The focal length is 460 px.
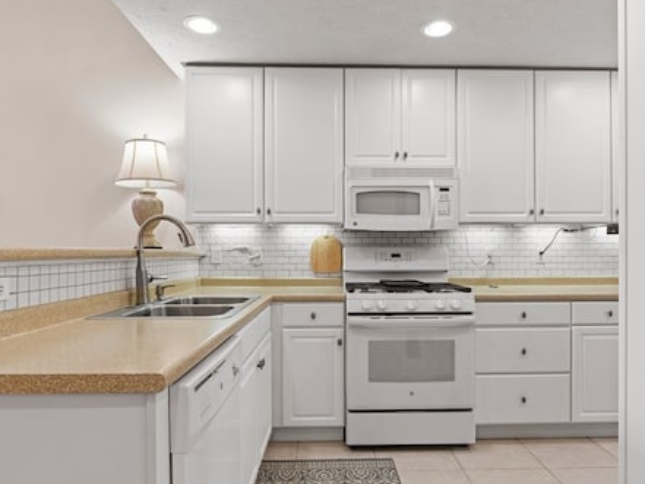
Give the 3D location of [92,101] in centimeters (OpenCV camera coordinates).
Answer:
(-174, -106, 360)

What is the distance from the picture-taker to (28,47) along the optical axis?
3.67m

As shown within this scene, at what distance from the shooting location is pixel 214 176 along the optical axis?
303 centimetres

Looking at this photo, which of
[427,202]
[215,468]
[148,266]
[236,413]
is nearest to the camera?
[215,468]

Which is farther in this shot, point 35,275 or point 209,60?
point 209,60

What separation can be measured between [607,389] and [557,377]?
316 mm

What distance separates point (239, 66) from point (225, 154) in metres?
0.58

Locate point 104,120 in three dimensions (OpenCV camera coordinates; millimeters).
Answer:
(-1640, -914, 3573)

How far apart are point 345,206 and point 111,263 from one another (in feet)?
4.84

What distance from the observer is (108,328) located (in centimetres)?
146

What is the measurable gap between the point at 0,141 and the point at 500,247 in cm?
382

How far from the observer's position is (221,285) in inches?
128

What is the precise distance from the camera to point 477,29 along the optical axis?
8.47 feet

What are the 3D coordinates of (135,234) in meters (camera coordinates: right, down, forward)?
(-1.38, -0.05, 3.48)

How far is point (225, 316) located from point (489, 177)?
83.3 inches

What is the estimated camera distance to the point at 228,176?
303 cm

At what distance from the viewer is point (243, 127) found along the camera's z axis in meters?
3.03

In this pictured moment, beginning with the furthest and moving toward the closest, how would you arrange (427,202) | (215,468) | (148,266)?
(427,202)
(148,266)
(215,468)

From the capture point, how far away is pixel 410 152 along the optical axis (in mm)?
3055

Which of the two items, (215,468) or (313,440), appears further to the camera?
(313,440)

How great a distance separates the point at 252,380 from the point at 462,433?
1.35m

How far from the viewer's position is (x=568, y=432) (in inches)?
108

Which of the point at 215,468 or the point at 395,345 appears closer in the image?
the point at 215,468
